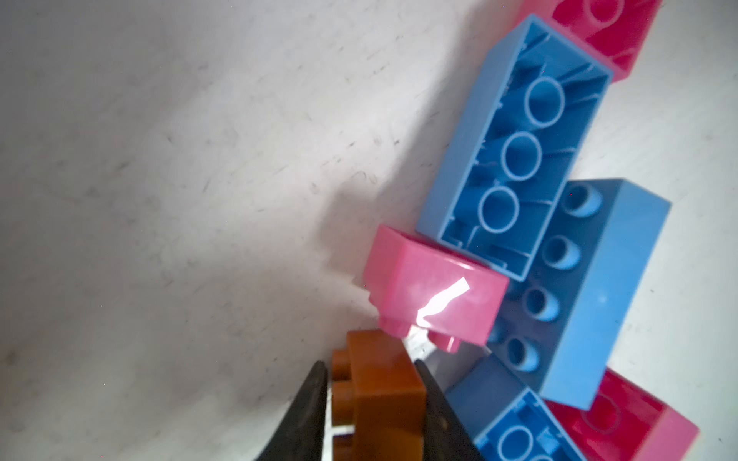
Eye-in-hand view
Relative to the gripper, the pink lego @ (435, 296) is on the right.
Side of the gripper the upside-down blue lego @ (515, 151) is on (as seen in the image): right
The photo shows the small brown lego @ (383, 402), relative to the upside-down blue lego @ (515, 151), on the left.
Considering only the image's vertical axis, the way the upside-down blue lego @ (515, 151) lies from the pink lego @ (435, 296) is up.
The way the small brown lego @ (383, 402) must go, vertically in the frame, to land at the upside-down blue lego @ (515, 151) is up.
